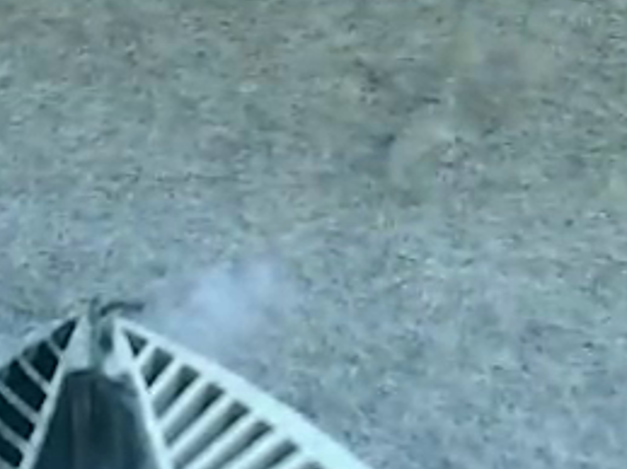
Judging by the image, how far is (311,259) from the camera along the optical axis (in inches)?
10.67

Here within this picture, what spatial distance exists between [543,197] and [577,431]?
0.224 feet

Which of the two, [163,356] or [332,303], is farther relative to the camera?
[332,303]

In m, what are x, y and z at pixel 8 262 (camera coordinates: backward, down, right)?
(-0.266, 0.007, -0.076)

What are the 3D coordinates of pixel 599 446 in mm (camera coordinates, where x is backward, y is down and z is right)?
(-242, 44, 59)

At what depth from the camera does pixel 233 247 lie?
0.273m

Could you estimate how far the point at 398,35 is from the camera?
0.332 meters

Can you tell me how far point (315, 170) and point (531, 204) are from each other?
0.055m

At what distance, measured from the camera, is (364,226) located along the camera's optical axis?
280 millimetres

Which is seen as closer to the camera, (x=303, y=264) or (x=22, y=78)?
(x=303, y=264)

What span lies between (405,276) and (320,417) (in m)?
0.045

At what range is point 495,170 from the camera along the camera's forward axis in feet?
0.967

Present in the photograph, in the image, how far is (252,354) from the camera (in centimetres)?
25.2

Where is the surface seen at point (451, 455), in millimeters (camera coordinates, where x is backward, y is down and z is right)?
(-238, 46, 28)

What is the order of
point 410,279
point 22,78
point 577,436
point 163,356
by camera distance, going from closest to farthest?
point 163,356 < point 577,436 < point 410,279 < point 22,78

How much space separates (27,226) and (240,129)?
0.216 ft

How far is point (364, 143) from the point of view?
0.984 ft

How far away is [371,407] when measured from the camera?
0.244 m

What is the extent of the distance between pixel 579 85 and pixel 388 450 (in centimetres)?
13.4

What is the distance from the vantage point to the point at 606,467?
0.238 meters

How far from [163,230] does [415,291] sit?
0.064 meters

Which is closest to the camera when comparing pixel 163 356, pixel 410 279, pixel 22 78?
pixel 163 356

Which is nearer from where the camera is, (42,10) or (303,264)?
(303,264)
